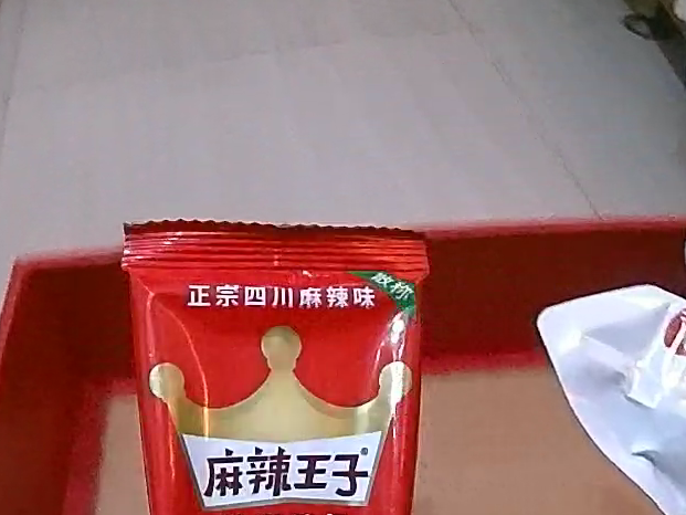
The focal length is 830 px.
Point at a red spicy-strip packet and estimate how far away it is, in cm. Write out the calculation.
Pixel: (275, 338)
Edge pixels: (150, 513), (410, 511)
Span in the image = √((410 − 150)² + (513 − 511)²) = 260 px
True span ≈ 4.5 cm
Depth = focal length × true span / span in the image = 830 × 4.5 / 260 = 14.4 cm
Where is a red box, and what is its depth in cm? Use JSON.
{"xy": [60, 358], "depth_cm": 29.5}
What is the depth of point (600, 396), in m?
0.159
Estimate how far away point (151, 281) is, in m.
0.144
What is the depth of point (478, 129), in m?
0.832
